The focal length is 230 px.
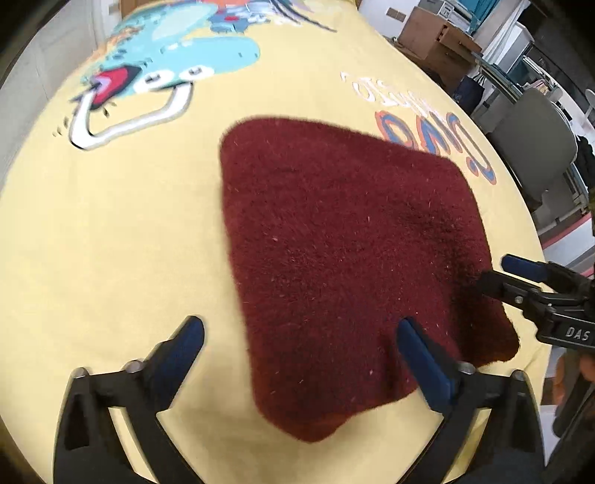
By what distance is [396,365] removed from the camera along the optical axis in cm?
12.9

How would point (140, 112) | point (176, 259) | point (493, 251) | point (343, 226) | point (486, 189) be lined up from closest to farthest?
point (343, 226) < point (176, 259) < point (140, 112) < point (493, 251) < point (486, 189)

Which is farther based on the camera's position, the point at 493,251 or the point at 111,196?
the point at 493,251

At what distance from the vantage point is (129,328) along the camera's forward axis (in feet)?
0.534

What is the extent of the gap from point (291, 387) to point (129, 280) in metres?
0.179

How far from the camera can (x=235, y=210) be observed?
0.143 meters

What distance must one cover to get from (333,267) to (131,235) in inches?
7.99

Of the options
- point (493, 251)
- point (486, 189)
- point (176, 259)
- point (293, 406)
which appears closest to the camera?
point (293, 406)

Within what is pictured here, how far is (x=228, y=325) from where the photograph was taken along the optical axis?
185 millimetres

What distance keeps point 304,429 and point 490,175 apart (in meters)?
0.581

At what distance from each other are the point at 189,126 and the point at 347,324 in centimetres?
29.5

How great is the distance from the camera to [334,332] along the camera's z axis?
0.125 meters

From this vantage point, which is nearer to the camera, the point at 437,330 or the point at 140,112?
the point at 437,330

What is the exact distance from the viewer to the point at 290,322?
123 mm

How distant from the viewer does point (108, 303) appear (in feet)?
0.537

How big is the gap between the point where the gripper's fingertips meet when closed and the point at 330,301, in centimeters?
1.9

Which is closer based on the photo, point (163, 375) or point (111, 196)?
point (163, 375)

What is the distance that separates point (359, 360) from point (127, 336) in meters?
0.202

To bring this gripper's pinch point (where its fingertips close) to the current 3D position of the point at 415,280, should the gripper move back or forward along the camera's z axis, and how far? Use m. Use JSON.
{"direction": "forward", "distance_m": 0.024}

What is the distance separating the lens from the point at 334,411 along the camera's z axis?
4.48 inches

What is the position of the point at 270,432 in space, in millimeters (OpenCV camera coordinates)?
(-26, 160, 157)

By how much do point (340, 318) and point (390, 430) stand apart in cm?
16.4

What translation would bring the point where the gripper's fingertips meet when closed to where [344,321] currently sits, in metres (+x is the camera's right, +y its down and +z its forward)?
(0.026, 0.006, -0.001)

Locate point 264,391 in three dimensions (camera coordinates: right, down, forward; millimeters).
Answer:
(-21, 84, 119)

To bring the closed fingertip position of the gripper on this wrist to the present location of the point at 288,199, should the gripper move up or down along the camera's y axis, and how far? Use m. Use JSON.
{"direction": "up", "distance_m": 0.068}

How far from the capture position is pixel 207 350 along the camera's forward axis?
17.4 cm

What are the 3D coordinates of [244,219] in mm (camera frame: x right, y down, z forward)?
(-34, -20, 139)
